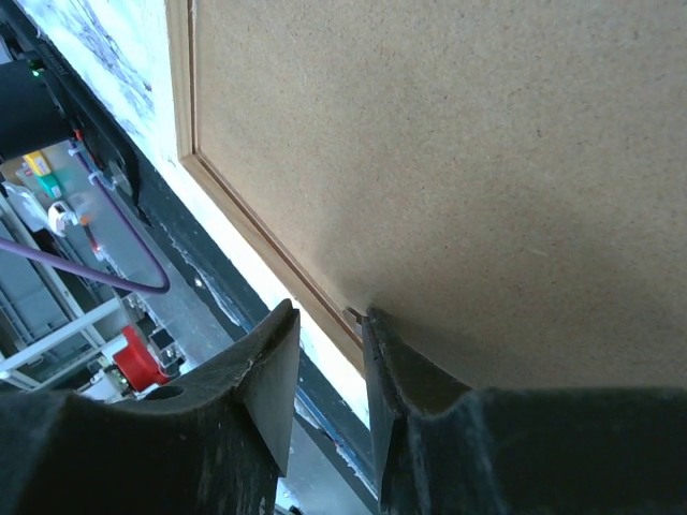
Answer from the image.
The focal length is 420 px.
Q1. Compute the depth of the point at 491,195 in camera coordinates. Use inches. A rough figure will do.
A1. Estimated at 4in.

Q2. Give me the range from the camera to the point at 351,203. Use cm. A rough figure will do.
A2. The camera is 13cm from the point at 351,203.

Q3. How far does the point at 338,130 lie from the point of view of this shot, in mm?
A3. It's 114mm away.

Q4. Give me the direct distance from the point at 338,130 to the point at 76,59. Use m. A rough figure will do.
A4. Just about 0.26m.

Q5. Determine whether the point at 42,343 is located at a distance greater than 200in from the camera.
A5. No

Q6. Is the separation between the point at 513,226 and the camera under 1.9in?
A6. No

